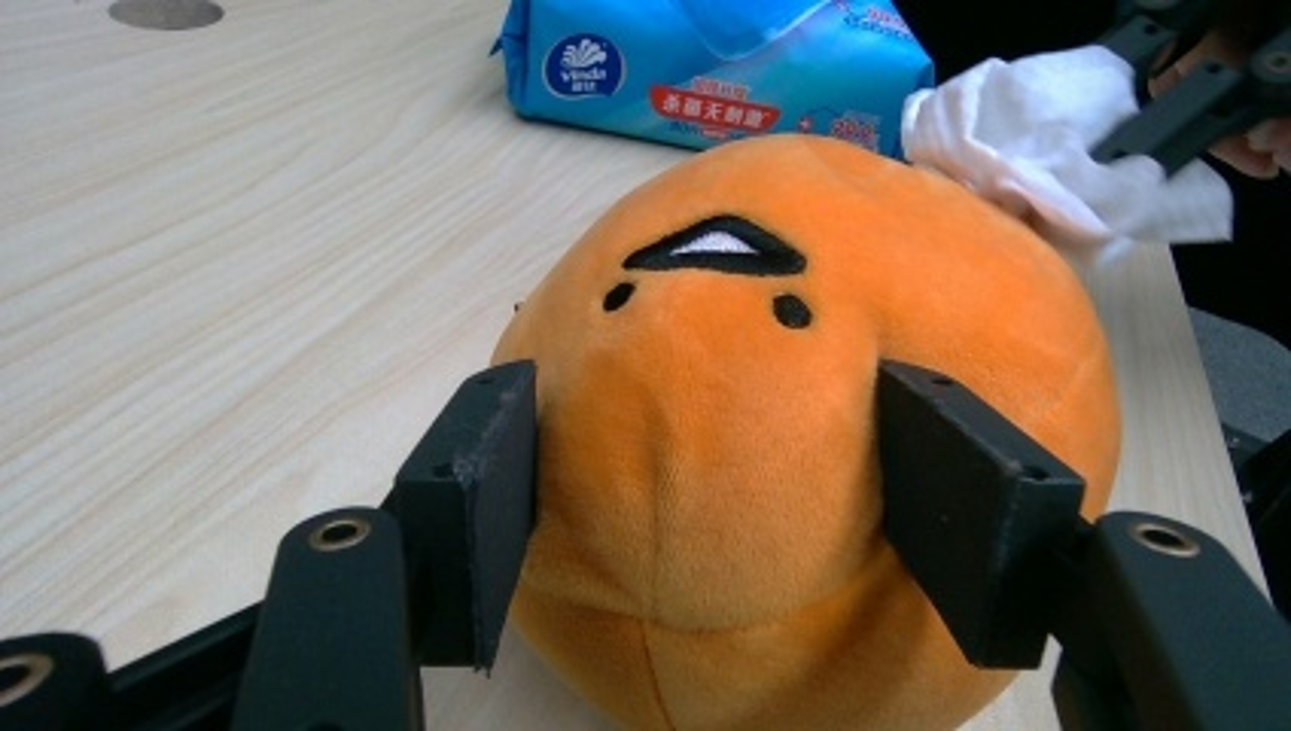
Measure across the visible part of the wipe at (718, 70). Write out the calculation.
Physical size ≈ 19.4 cm
Edges: (506, 61), (932, 81)
Apparent size = √((932 - 506)² + (81 - 61)²) = 426 px
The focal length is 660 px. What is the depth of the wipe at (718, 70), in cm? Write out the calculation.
Distance from the camera = focal length · physical size / apparent size = 660 · 19.4 / 426 = 30.1 cm
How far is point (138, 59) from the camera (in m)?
0.299
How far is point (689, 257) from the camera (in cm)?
9.7
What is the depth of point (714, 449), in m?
0.084
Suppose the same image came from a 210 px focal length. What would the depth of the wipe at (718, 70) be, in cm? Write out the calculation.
Distance from the camera = focal length · physical size / apparent size = 210 · 19.4 / 426 = 9.6 cm
